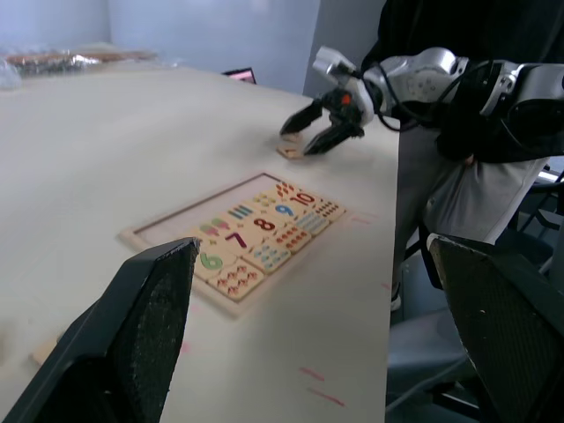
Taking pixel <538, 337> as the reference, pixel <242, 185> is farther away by 0.325 m.
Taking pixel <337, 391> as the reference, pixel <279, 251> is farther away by 0.095 m.
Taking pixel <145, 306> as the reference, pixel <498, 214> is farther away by 0.735 m.
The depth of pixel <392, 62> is 0.484 m.
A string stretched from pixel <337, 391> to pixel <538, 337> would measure 0.160 m.
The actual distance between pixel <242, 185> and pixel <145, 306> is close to 0.324 m.
